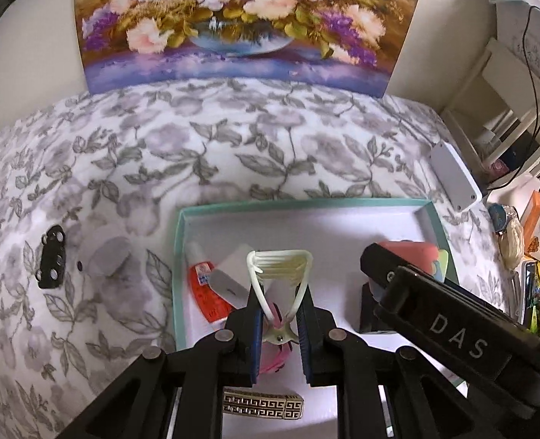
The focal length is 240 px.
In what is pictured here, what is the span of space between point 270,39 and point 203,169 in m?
0.250

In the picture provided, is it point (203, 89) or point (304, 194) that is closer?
point (304, 194)

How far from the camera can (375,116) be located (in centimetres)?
35.0

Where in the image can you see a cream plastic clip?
[280, 264]

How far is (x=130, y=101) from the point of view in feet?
1.008

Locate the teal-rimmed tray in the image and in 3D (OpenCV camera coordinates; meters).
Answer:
(179, 274), at (-0.077, 0.046, 0.183)

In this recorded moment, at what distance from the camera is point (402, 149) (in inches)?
12.62

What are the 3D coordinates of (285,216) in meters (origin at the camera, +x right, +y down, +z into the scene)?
(0.015, -0.003, 0.234)

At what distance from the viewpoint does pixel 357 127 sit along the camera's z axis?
32.4 cm

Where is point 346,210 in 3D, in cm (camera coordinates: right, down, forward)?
(8.2, -1.0, 24.2)

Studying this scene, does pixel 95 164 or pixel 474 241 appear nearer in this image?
pixel 95 164

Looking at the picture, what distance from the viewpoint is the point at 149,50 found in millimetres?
283

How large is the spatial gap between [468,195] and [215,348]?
1.242 feet

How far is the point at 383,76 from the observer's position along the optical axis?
34.3 cm

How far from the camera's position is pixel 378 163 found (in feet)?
0.977

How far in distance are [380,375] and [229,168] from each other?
0.245 metres

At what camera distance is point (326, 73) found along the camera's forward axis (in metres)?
0.349

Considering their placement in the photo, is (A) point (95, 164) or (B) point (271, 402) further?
(A) point (95, 164)

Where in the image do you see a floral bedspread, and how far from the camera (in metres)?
[240, 148], 0.277 metres

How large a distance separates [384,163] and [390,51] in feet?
0.751
